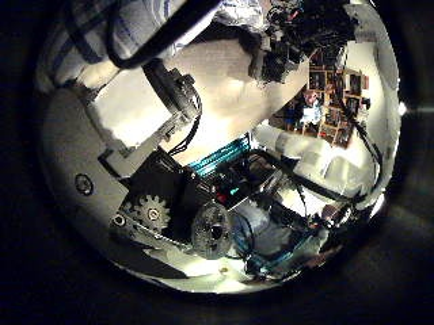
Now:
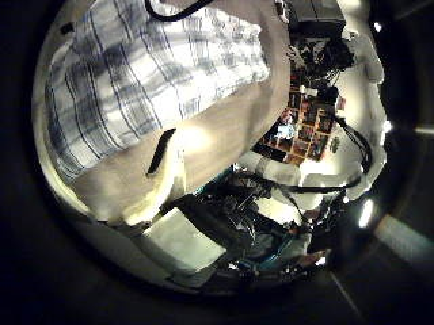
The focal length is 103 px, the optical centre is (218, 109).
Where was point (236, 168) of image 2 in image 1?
[254, 147]
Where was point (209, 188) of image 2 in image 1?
[222, 168]
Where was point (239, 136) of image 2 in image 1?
[248, 97]
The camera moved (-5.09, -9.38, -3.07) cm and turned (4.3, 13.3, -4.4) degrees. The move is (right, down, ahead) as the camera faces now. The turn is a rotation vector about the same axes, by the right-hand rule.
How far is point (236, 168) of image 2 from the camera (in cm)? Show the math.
Match in image 1: (254, 147)
Lens distortion: too large to triangulate
Depth ≈ 51.1 cm
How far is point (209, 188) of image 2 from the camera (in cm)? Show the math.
Match in image 1: (222, 168)
Lens distortion: too large to triangulate
Depth ≈ 40.8 cm
